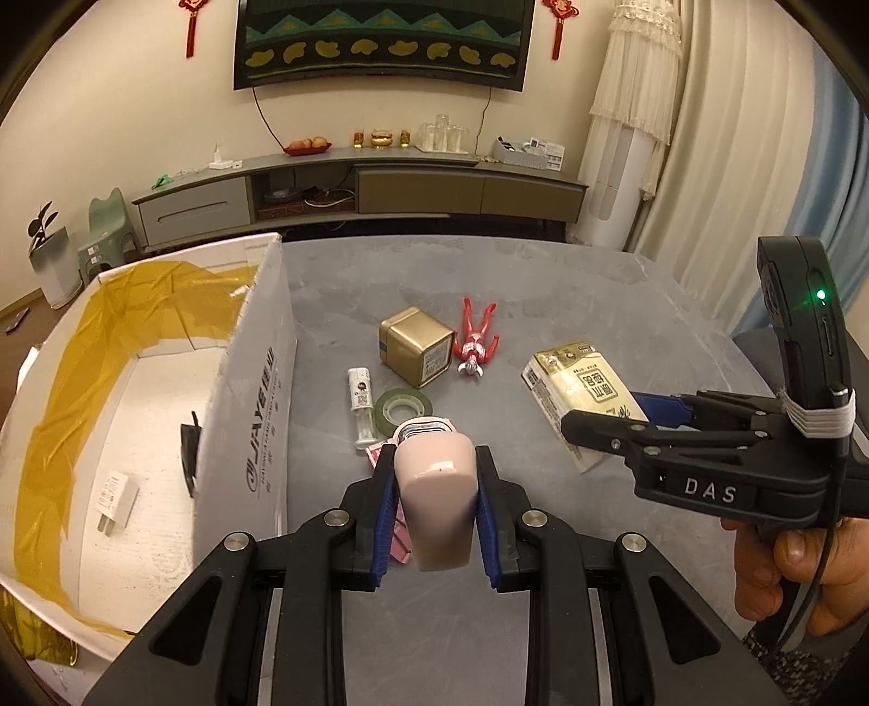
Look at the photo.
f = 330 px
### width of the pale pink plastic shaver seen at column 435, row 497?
Somewhere near 2.3cm.

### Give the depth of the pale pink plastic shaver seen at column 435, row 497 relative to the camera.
About 9.1cm from the camera.

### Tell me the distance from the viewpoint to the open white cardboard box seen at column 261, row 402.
Its depth is about 18.4cm.

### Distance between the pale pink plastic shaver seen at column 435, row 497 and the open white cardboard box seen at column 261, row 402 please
I'd say 14.1cm.

